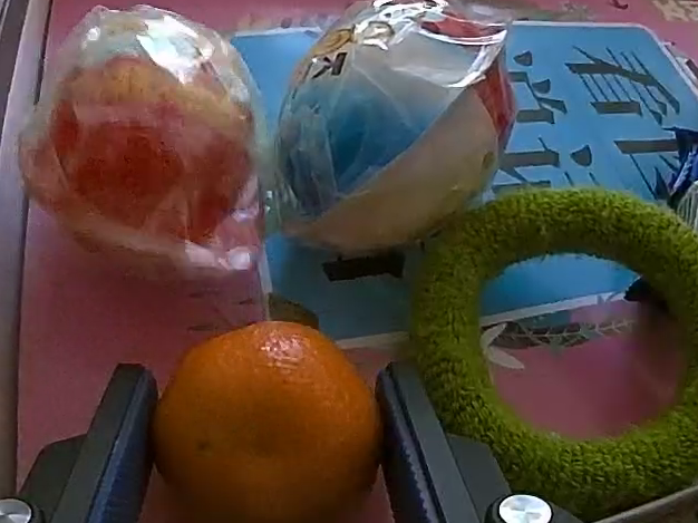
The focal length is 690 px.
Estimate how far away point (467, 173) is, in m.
0.14
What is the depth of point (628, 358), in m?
0.15
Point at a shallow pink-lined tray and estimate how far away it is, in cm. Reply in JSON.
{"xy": [88, 319], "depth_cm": 15.0}
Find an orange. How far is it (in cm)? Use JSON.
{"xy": [268, 425], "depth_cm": 10.0}
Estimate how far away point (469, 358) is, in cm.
12.9
